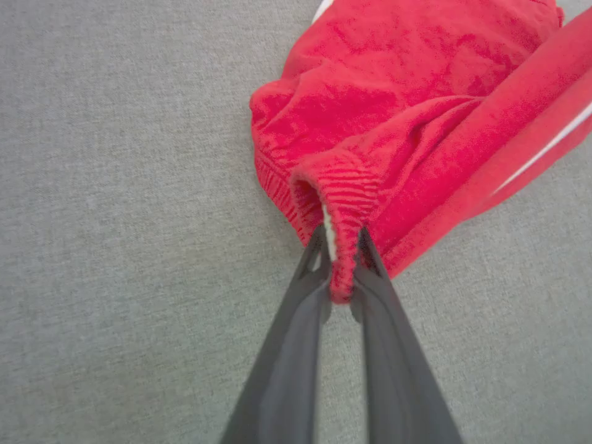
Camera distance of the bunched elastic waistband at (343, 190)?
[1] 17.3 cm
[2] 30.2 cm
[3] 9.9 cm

3

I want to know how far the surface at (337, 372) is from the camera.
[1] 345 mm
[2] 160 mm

2

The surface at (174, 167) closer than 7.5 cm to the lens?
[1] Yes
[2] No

2

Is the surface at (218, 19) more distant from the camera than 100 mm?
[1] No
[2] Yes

2

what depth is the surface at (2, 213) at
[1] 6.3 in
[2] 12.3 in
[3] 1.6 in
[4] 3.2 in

1

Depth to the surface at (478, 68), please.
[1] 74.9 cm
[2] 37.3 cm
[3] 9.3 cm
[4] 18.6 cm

4

